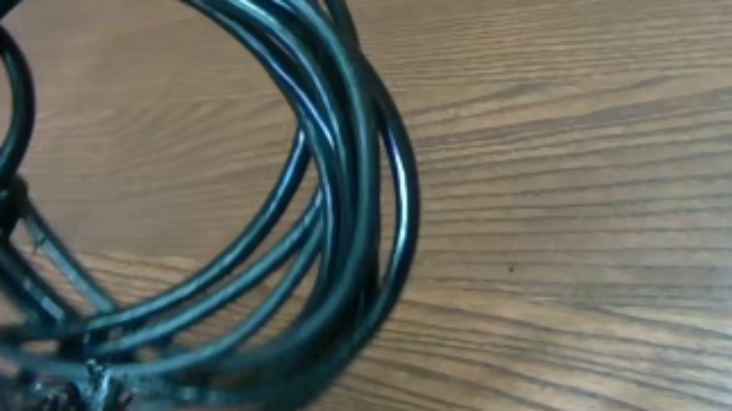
Ranking point 301,366 and point 667,39 by depth, the farther comes out as point 667,39.
The distance between the camera and point 244,364 comes out to 15.4 cm.
The vector from point 510,87 to point 667,39 has a length of 8.6 cm.
Measured from the camera, the closer of point 683,362 and point 626,62 is point 683,362.
